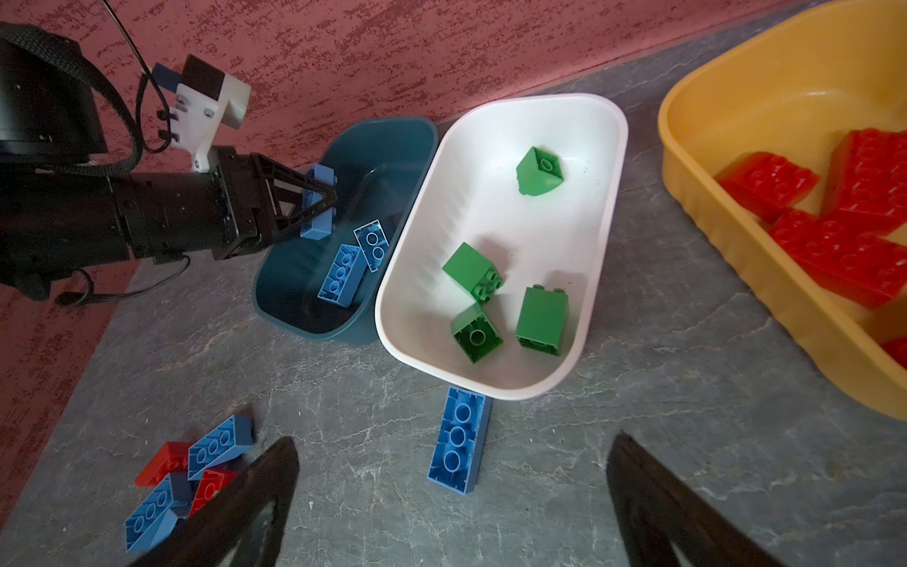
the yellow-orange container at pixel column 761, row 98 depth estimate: 26 cm
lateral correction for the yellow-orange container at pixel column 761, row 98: right
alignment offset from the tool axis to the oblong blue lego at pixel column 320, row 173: left 12 cm, up 3 cm
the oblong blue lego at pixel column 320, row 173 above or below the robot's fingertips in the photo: above
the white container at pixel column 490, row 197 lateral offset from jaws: right 5 cm
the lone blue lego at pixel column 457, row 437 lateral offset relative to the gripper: right 1 cm
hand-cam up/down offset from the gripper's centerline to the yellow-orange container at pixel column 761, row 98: up 9 cm
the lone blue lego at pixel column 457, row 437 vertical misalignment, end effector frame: down 13 cm
